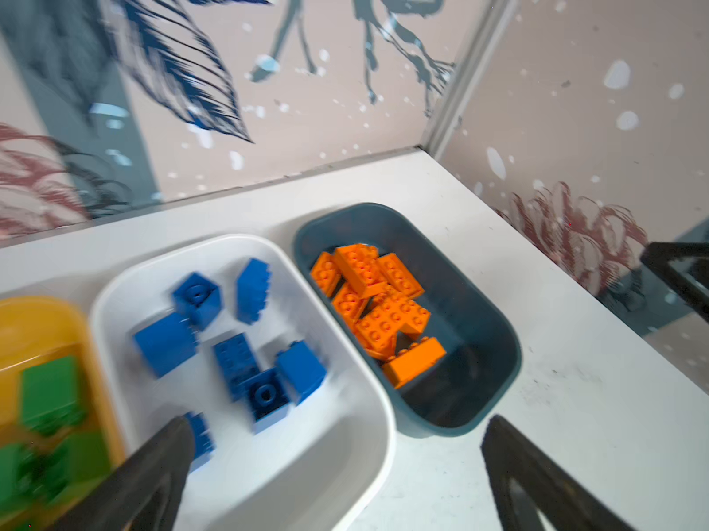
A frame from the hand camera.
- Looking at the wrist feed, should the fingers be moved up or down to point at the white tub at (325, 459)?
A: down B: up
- A
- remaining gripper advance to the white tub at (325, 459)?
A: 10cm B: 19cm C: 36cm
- A
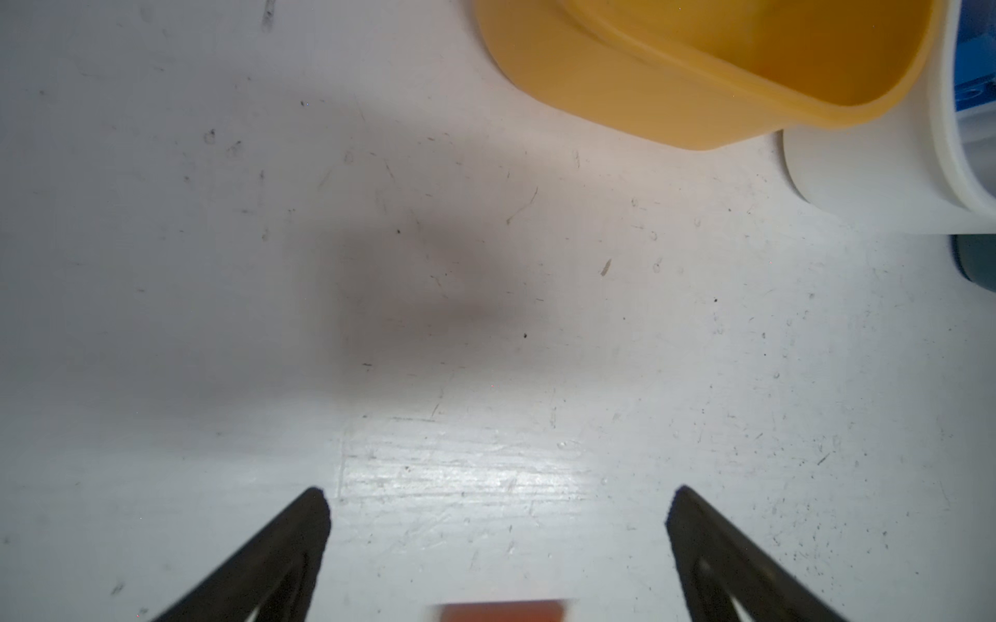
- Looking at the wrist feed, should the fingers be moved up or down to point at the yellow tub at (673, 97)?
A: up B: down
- A
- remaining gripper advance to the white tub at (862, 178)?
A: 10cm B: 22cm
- A
